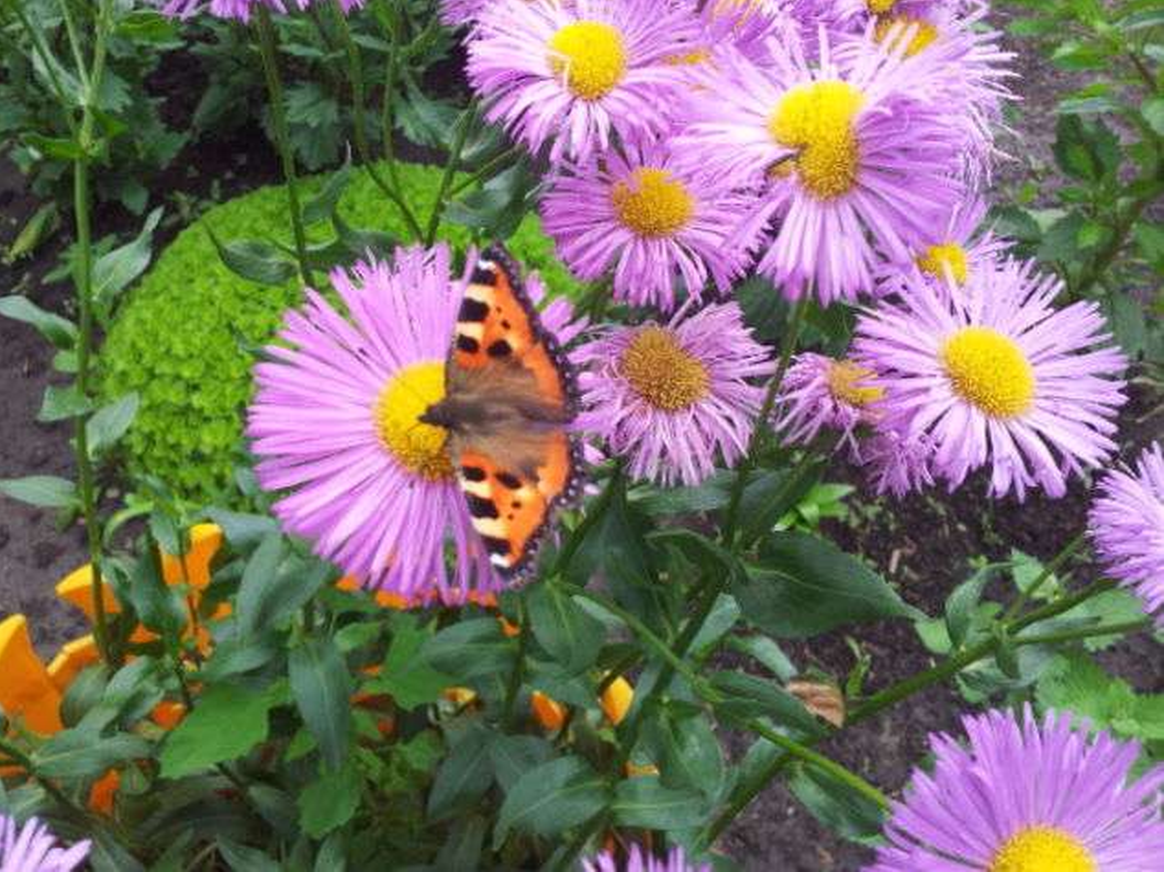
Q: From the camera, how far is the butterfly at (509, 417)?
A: 25.2 cm
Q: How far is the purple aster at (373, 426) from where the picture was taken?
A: 28.0 cm
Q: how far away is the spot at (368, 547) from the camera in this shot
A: 26.5 cm
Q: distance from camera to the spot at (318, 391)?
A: 27.8 cm
